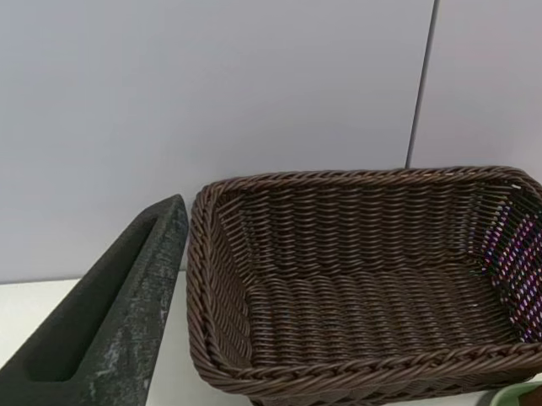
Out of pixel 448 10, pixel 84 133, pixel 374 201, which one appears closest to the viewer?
pixel 448 10

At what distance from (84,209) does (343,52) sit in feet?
0.821

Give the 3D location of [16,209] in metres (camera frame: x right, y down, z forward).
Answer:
(-0.206, 0.006, 0.474)

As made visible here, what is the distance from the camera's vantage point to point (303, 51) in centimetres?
40.0

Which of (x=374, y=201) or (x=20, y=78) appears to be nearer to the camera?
(x=20, y=78)

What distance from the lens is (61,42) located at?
389 mm

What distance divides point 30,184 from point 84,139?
63mm

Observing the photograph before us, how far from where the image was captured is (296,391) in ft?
1.063

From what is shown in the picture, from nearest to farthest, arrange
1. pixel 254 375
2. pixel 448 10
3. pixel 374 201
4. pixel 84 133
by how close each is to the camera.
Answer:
pixel 254 375 → pixel 448 10 → pixel 84 133 → pixel 374 201

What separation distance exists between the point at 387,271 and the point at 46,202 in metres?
0.301

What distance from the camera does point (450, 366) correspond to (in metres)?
0.325

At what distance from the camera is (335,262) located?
50.2 cm

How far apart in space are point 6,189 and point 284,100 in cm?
23.3

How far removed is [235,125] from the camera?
435 mm

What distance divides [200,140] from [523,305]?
30.5 centimetres

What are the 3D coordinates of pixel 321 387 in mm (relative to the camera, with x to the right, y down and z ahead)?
(31, 111, 321)

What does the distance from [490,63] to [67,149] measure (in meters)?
0.335

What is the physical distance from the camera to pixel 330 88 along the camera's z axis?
419 mm

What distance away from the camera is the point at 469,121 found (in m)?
0.446

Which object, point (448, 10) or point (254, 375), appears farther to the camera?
point (448, 10)

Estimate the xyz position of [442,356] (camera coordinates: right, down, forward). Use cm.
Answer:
(10.9, 9.7, 33.0)

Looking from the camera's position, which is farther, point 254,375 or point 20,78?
point 20,78

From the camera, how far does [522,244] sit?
45.7 centimetres
